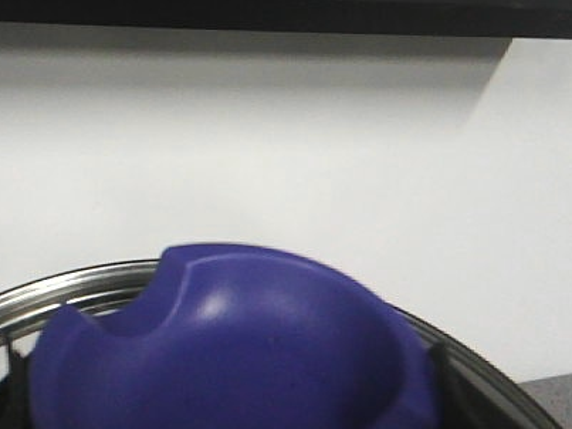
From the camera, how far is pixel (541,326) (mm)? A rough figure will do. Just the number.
592
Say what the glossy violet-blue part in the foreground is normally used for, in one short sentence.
It is normally used for gripping and lifting a lid.
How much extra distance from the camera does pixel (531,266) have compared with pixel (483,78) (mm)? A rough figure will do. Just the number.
89
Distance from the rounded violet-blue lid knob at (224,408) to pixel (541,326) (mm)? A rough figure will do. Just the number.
532
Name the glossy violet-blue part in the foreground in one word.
Knob
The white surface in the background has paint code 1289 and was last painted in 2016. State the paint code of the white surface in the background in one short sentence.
The paint code of the white surface is 1289.
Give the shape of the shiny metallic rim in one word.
Round
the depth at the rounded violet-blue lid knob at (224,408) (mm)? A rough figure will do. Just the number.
109
